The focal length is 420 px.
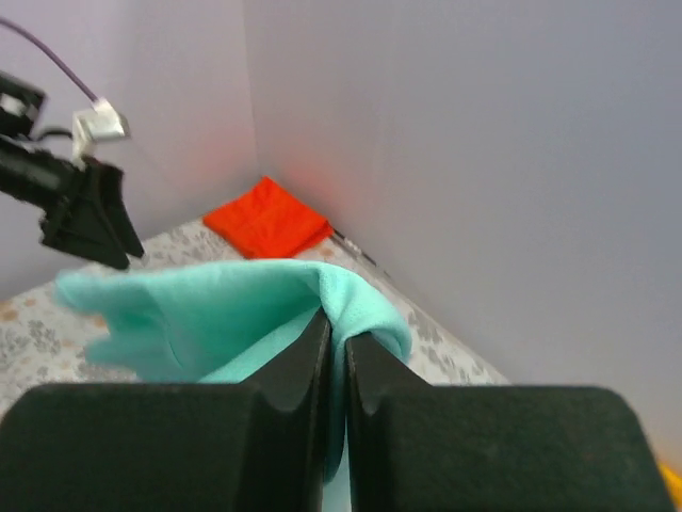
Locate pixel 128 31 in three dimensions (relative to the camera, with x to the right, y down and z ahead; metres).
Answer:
(-0.368, -0.396, 0.715)

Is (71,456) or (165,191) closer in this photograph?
(71,456)

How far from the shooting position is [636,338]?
0.531 meters

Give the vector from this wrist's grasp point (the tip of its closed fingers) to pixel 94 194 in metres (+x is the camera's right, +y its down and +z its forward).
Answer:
(-0.260, -0.089, 0.289)

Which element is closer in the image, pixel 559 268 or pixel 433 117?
pixel 559 268

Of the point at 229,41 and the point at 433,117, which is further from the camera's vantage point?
the point at 229,41

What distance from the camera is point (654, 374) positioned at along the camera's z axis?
20.98 inches

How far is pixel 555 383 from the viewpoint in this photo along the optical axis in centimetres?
66.2

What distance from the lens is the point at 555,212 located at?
54.2 centimetres

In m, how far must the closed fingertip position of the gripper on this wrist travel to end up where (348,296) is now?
0.026

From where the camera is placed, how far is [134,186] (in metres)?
0.882

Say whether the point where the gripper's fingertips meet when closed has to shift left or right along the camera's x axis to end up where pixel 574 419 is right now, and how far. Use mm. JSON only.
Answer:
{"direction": "right", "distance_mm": 19}

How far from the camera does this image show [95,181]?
439mm

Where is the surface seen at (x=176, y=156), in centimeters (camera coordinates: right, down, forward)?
(-36.0, -22.8, 91.0)

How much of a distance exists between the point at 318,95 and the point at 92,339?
60.4cm

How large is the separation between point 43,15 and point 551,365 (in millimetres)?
947

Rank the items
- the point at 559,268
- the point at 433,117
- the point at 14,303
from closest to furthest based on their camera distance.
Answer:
the point at 559,268 < the point at 433,117 < the point at 14,303

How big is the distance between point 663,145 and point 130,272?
87.7cm

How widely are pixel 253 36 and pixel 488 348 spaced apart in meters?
0.764

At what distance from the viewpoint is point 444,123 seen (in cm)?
61.3

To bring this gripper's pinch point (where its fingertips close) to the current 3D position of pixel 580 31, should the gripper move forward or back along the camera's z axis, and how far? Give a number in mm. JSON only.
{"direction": "forward", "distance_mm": 286}

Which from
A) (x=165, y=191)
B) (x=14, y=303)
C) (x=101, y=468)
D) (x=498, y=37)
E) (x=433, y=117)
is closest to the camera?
(x=101, y=468)

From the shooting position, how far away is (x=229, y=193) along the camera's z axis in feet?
3.522

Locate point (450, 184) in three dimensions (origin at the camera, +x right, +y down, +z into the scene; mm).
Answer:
(170, -120, 654)

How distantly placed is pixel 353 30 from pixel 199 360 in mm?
640

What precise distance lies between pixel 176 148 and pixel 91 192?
501 mm

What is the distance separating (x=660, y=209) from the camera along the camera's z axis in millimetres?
450
